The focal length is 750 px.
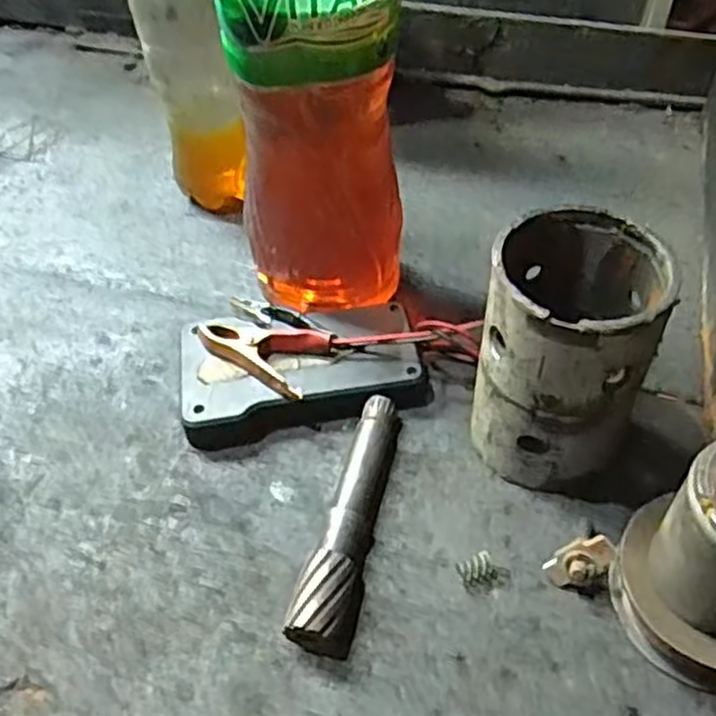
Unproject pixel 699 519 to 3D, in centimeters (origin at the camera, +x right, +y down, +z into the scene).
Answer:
(10.9, 5.2, 24.0)

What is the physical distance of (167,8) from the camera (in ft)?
1.280

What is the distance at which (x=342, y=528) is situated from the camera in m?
0.311

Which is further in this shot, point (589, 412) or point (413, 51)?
point (413, 51)

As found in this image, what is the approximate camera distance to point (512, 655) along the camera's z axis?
29.0cm

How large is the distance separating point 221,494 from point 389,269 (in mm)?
148

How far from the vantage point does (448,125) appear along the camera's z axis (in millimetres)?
560

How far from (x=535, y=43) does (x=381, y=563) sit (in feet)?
1.417

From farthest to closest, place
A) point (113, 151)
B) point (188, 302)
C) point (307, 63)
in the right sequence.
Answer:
point (113, 151), point (188, 302), point (307, 63)

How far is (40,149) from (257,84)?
309 mm

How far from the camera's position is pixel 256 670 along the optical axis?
0.291 m

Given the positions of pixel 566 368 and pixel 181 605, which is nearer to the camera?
pixel 566 368

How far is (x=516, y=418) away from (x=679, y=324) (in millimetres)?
158

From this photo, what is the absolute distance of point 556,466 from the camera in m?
0.320

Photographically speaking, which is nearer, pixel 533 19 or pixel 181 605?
pixel 181 605

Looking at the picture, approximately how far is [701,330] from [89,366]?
0.328 metres

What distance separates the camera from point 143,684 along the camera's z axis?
29.1 centimetres

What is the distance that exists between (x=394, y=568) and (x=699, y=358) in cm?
19.7

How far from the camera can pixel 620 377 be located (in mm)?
283

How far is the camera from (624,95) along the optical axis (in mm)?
571

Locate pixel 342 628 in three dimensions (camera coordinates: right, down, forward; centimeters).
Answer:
(-0.6, 10.6, 29.5)

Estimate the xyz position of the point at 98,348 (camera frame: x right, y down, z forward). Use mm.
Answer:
(-142, -5, 410)

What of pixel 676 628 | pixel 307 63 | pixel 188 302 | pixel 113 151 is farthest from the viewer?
pixel 113 151
